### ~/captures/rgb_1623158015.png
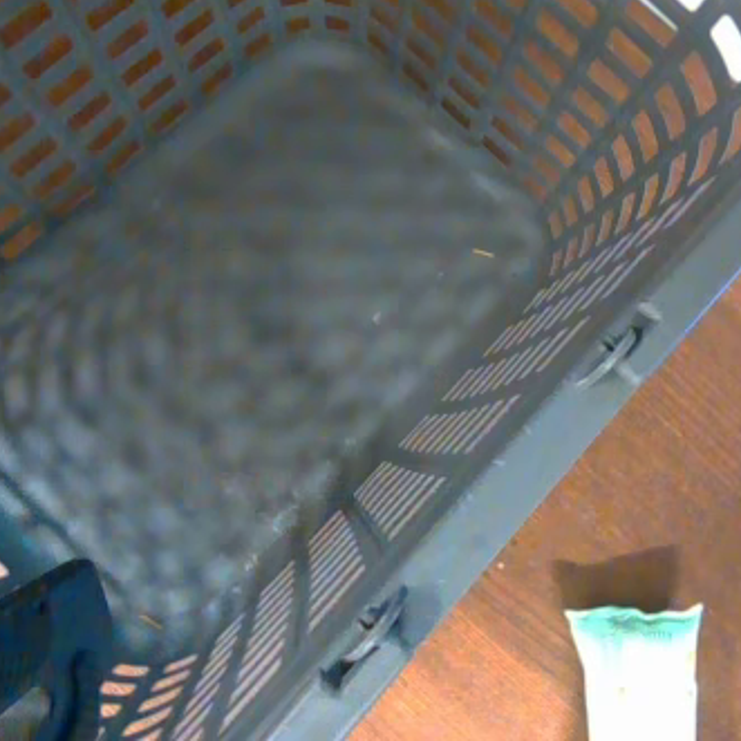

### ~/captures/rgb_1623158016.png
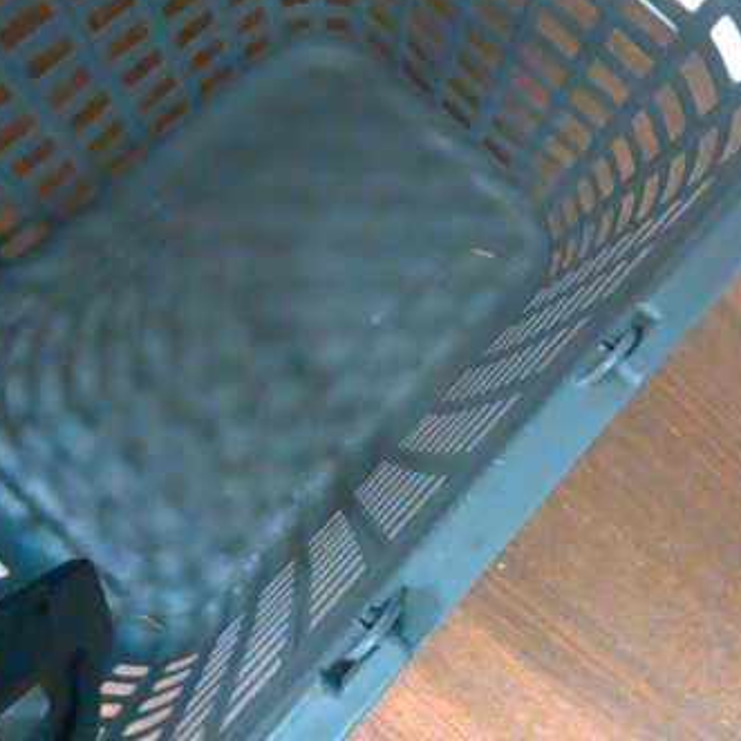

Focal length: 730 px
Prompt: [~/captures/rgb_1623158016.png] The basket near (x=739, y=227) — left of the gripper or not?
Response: no

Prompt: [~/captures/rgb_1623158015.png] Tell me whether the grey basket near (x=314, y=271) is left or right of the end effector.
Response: left

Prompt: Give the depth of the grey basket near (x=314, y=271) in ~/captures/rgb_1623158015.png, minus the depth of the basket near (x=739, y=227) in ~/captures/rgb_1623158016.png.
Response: 25.0 cm

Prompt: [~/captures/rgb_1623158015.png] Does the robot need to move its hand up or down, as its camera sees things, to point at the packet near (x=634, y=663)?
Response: down

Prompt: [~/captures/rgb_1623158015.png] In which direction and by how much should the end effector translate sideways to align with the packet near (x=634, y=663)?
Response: right: 10.1 cm

